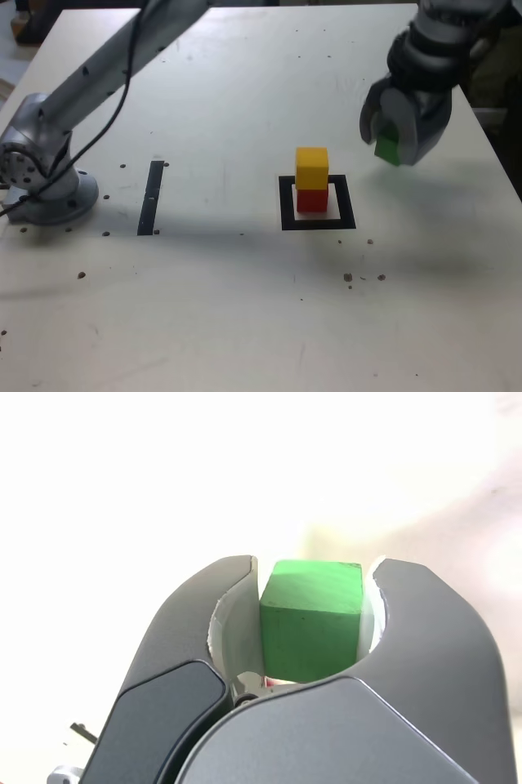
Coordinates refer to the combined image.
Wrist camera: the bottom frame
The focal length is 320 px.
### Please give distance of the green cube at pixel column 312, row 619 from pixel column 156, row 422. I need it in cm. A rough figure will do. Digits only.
14

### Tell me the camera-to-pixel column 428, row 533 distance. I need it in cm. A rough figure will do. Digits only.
17

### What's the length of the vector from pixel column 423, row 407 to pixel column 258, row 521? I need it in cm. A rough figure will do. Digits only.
10

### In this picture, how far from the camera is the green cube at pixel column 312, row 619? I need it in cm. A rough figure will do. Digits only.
11

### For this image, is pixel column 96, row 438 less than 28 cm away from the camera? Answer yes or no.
Yes.

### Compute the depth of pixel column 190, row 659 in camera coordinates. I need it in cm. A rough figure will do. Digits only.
7

